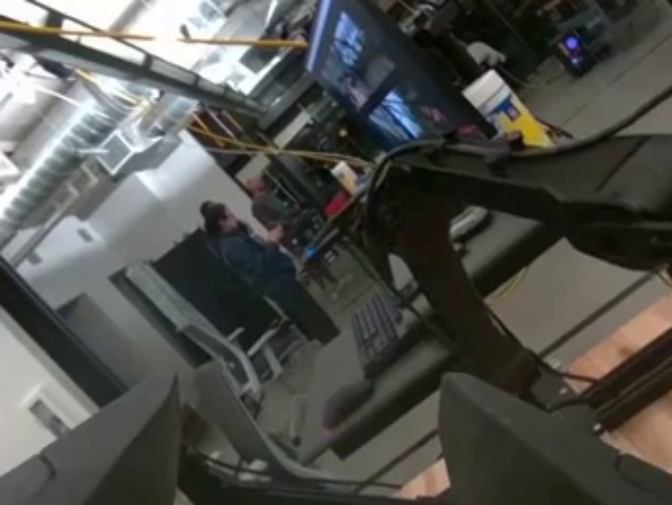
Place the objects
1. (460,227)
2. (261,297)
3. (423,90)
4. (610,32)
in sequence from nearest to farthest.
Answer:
(423,90) → (460,227) → (261,297) → (610,32)

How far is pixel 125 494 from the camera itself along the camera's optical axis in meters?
0.069

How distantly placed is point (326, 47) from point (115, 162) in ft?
13.334

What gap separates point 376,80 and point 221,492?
0.789 meters

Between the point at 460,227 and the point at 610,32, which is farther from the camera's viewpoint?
the point at 610,32

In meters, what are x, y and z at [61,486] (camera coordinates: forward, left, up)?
(0.061, 0.028, -0.024)

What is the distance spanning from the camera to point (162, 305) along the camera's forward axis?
4604 millimetres

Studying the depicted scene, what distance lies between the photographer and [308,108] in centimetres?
530.4

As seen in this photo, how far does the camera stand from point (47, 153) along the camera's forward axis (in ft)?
14.831

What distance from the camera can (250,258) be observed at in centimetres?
455.9

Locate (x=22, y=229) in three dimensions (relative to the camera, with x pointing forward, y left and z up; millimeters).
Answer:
(4793, 2509, 193)

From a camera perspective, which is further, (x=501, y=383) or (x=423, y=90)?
(x=423, y=90)

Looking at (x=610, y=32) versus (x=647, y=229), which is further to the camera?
(x=610, y=32)

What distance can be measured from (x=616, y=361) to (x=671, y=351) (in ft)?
0.271

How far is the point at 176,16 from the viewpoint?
4.411 metres

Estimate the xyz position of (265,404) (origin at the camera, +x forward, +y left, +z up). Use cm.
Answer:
(412.9, 47.3, -101.2)

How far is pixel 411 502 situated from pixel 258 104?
4.790m

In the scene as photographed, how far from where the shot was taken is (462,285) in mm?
671

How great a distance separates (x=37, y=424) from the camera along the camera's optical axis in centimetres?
481.9

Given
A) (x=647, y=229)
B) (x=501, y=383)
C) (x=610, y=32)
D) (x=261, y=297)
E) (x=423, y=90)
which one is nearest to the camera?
(x=647, y=229)

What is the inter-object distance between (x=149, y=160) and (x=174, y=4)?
1.235 meters

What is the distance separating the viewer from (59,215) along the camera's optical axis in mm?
4864
